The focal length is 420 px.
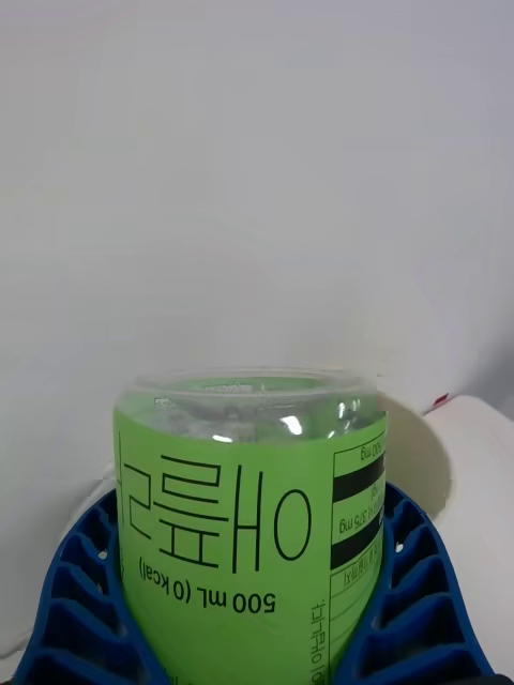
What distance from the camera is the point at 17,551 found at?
394mm

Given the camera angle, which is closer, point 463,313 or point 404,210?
point 404,210

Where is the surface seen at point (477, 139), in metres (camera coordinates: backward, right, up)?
(-0.475, 0.253, 0.234)

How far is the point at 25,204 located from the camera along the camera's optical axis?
257mm

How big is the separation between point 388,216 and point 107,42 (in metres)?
0.32

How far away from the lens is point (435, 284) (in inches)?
23.00

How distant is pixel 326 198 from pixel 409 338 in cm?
30.2

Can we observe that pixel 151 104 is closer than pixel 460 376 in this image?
Yes

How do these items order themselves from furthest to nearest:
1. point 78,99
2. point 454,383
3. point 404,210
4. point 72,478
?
1. point 454,383
2. point 404,210
3. point 72,478
4. point 78,99

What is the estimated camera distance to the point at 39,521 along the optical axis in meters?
0.39

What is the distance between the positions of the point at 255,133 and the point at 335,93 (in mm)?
87

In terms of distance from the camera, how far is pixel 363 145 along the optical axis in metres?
0.40

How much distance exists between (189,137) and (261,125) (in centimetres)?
6.6

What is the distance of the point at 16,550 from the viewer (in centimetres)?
39.3

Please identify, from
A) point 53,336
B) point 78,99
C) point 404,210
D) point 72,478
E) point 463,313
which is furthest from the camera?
point 463,313

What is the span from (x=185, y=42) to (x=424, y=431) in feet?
1.48

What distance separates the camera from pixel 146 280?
33.2 cm

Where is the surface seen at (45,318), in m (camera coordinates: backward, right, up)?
(-0.298, -0.149, 0.019)

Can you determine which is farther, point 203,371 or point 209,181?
point 203,371

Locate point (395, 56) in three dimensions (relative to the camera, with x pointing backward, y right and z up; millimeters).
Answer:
(-368, 124, 255)

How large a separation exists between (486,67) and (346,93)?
18.6cm

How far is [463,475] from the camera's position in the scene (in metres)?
0.70

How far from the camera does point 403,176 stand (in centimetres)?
44.4
